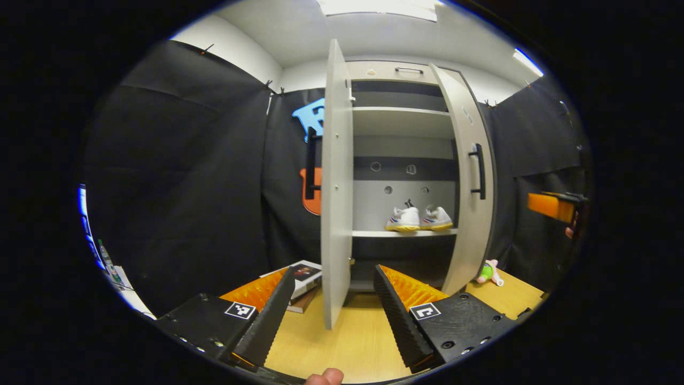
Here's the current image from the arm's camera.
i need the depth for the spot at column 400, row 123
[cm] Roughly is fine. 60
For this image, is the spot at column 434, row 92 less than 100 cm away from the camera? Yes
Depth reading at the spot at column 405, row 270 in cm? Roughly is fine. 60
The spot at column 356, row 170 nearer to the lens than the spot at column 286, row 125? Yes
